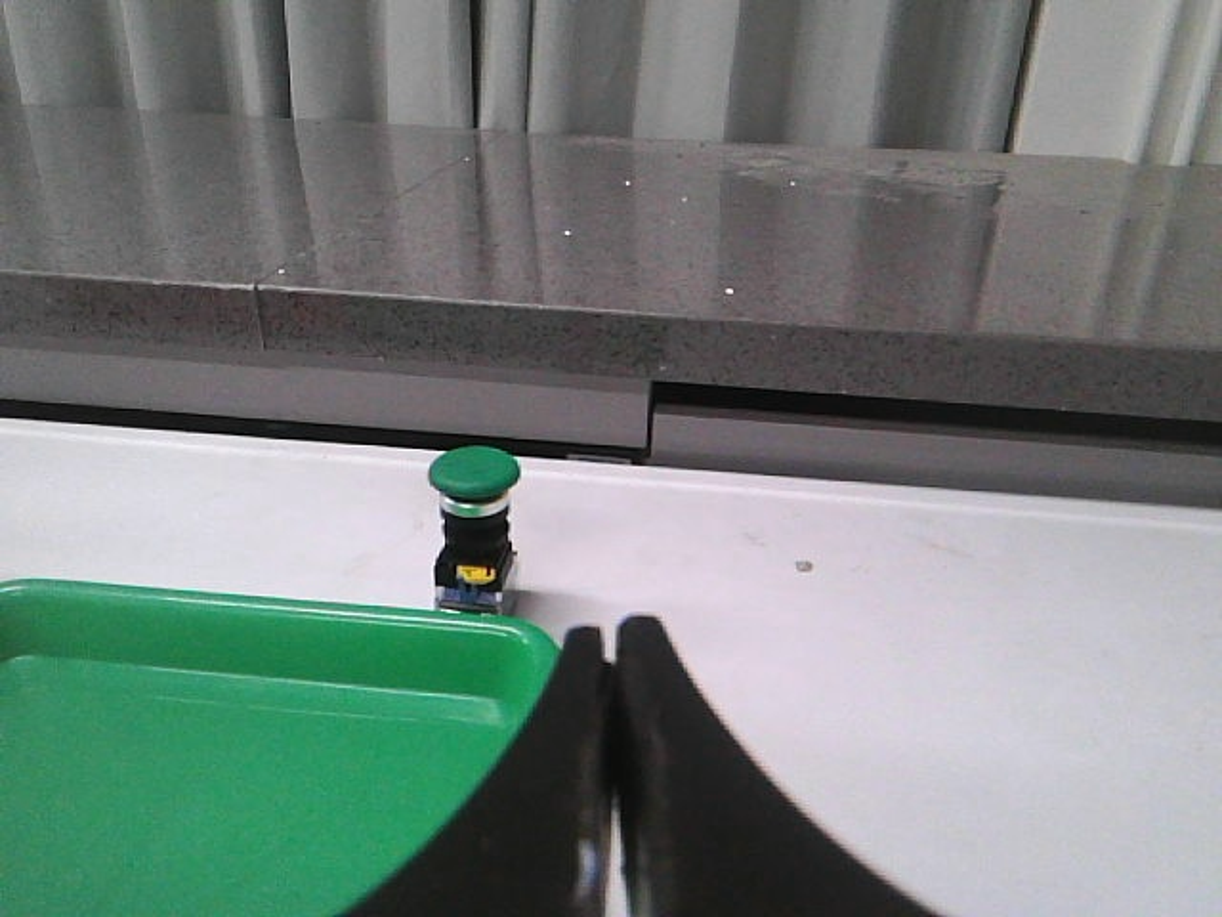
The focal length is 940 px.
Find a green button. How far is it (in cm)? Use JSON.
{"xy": [472, 472], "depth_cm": 39.0}
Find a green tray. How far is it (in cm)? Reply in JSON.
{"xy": [214, 753], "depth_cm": 34.6}
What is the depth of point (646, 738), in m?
0.086
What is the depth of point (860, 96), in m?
0.980
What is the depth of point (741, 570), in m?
0.465
